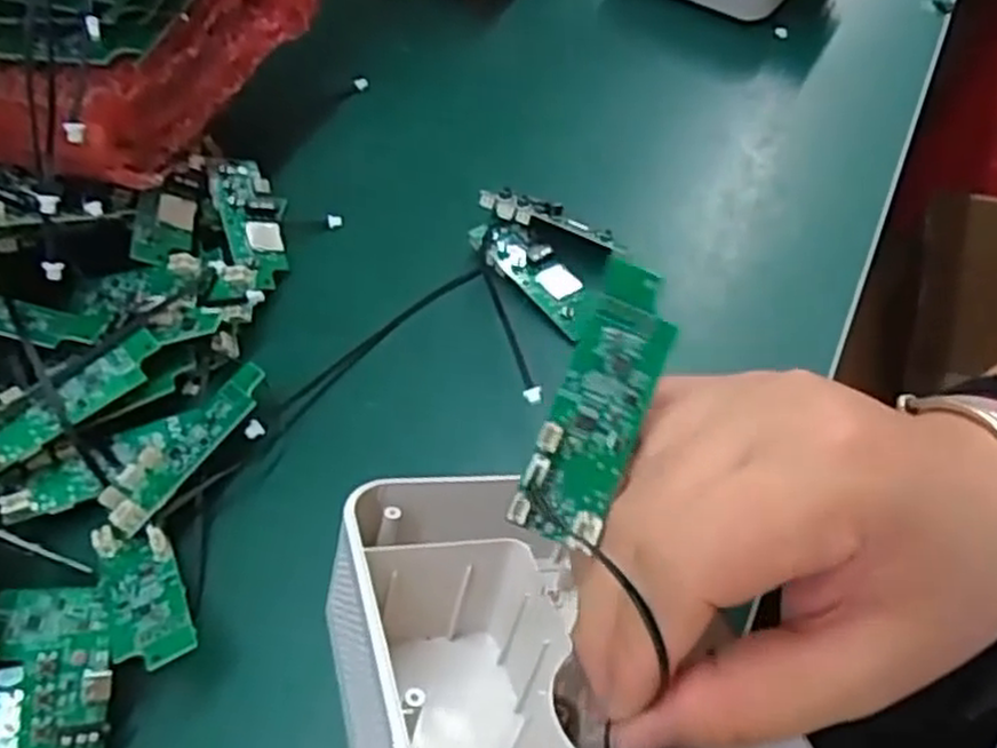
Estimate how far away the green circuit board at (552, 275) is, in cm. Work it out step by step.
Endpoints: (480, 190), (614, 253)
Real span ≈ 6.4 cm
Span in pixels = √((614 − 480)² + (253 − 190)²) = 148 px
Focal length ≈ 830 px
Depth = focal length × real span / span in pixels = 830 × 6.4 / 148 = 35.9 cm
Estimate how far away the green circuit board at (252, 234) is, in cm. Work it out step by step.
Endpoints: (220, 159), (266, 291)
Real span ≈ 6.2 cm
Span in pixels = √((266 − 220)² + (291 − 159)²) = 140 px
Depth = focal length × real span / span in pixels = 830 × 6.2 / 140 = 36.8 cm
